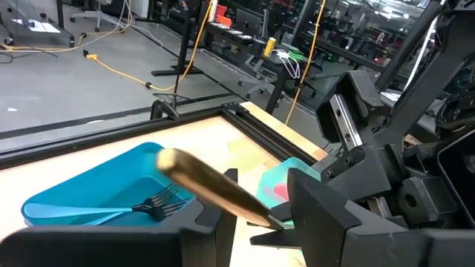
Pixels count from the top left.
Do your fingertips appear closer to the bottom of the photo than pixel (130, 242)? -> no
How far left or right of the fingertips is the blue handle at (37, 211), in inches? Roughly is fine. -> 9 left
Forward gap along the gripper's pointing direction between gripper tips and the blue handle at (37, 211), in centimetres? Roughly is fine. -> 11
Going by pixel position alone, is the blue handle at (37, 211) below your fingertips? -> yes
